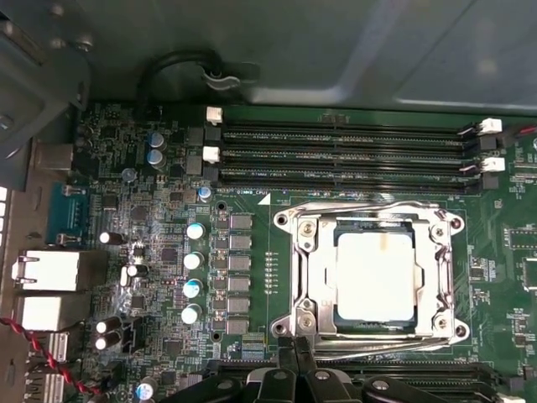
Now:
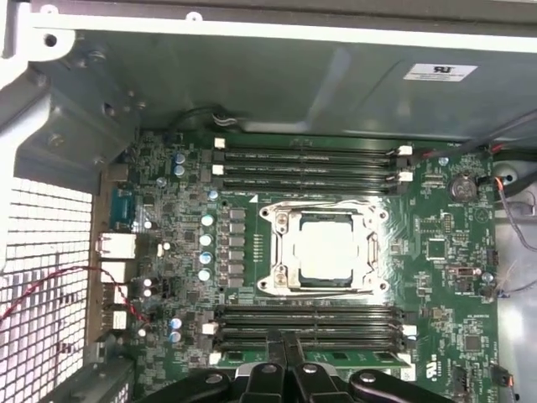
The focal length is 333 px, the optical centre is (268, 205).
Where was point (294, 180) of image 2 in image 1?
[324, 172]
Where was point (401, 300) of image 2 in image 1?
[490, 352]
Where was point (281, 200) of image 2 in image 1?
[305, 201]
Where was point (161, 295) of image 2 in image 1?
[122, 348]
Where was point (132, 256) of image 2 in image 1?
[74, 287]
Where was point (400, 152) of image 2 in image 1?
[484, 128]
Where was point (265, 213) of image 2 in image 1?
[282, 221]
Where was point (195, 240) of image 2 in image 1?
[178, 261]
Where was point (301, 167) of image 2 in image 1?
[335, 153]
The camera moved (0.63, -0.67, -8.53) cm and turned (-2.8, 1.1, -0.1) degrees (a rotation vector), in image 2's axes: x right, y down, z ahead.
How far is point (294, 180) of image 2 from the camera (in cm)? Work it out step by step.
In image 1: (324, 172)
Lens distortion: small
Corrected for the turn = (324, 172) rotated by (2.8, -1.1, 0.1) degrees = (318, 156)
Shift in x = 318 - 294 = 24 px
Pixels from centre = 318 - 268 = 50 px
Depth = (focal length * move right - pixels from centre * move ahead) / shift = (333 * 0.63 - 50 * (-8.53)) / 24 = (209.79 - (-426.5)) / 24 = 636.29 / 24 = 26.5 cm
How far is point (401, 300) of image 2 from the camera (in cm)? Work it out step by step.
In image 1: (490, 352)
Lens distortion: small
Corrected for the turn = (490, 352) rotated by (2.8, -1.1, 0.1) degrees = (476, 332)
Shift in x = 476 - 401 = 75 px
Pixels from centre = 476 - 268 = 208 px
Depth = (focal length * move right - pixels from centre * move ahead) / shift = (333 * 0.63 - 208 * (-8.53)) / 75 = (209.79 - (-1774.24)) / 75 = 1984.03 / 75 = 26.5 cm
